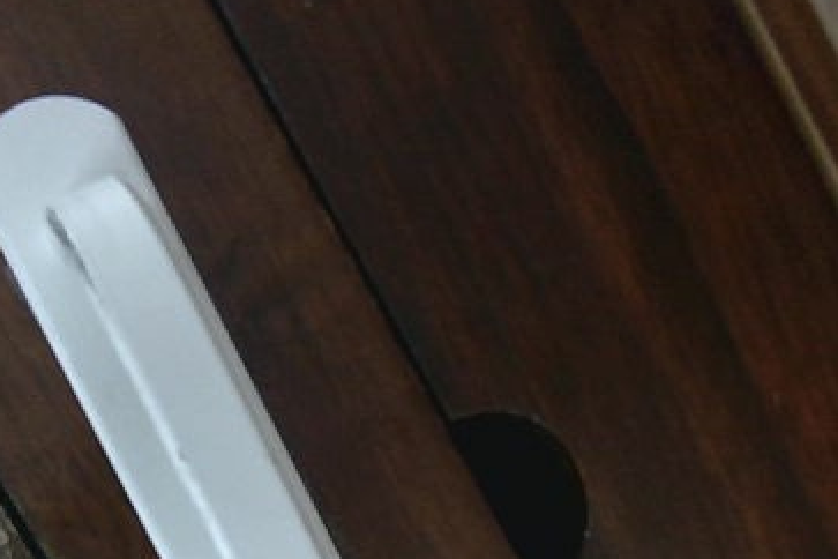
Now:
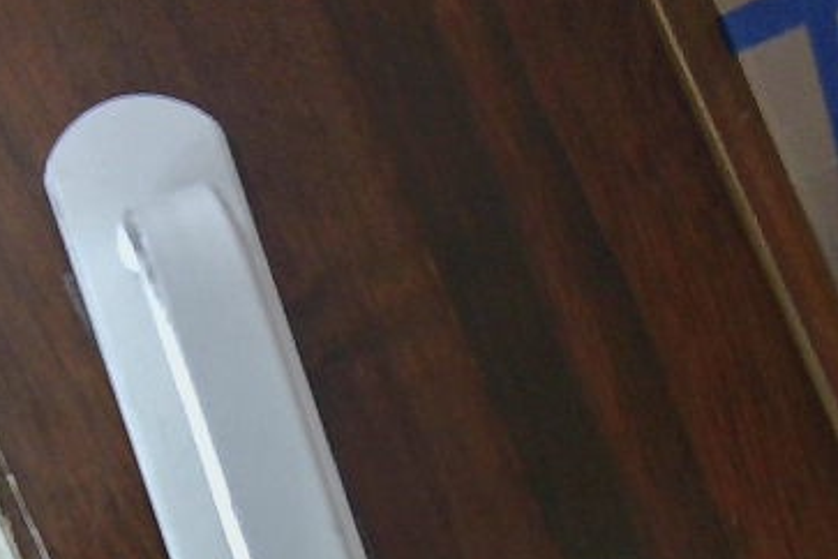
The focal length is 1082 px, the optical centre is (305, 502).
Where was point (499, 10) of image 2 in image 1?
out of view
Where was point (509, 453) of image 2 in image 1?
[518, 348]
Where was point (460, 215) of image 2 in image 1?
[434, 65]
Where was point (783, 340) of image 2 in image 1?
[815, 185]
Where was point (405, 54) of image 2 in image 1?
out of view
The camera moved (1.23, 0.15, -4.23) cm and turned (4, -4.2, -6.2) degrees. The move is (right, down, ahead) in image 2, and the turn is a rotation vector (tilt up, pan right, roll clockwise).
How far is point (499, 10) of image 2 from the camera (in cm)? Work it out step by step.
Match in image 1: out of view, so can't triangulate
Estimated depth ≈ 25.7 cm
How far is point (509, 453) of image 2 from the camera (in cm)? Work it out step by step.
Match in image 1: (518, 348)
Lens distortion: small
Without the rotation = (518, 348) rotated by (-4, 4.2, 6.2) degrees = (611, 451)
Shift in x = 611 - 509 = 102 px
Pixels from centre = 611 - 305 = 306 px
Depth = (focal length * move right - pixels from centre * move ahead) / shift = (1082 * 1.23 - 306 * (-4.23)) / 102 = (1330.86 - (-1294.38)) / 102 = 2625.24 / 102 = 25.7 cm
